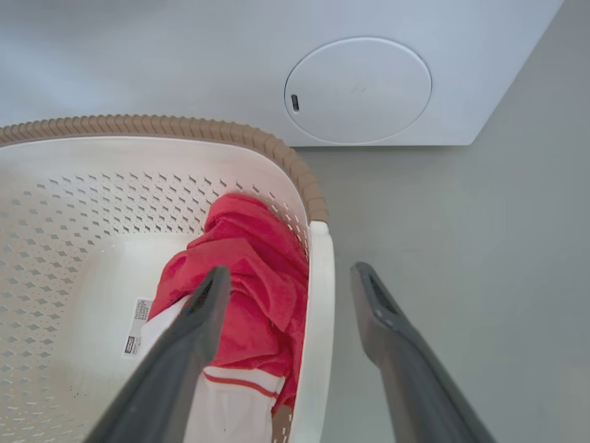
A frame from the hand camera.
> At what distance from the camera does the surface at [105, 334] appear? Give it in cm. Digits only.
25.7
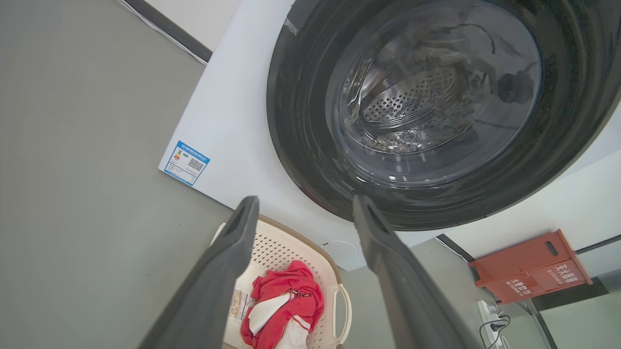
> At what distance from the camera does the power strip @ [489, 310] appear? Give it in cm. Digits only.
159.1
